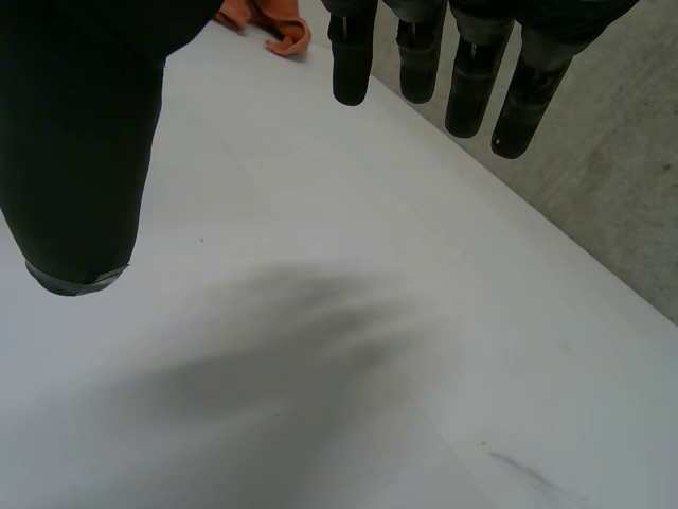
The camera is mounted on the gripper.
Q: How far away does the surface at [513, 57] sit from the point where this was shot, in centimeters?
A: 69.9 cm.
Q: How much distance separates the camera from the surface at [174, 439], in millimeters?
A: 154 mm.
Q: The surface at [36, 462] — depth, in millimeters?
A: 130 mm.
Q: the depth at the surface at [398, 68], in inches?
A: 34.1 in.
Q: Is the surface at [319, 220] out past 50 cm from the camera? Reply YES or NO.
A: NO.
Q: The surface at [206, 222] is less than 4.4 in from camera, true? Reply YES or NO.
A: NO.
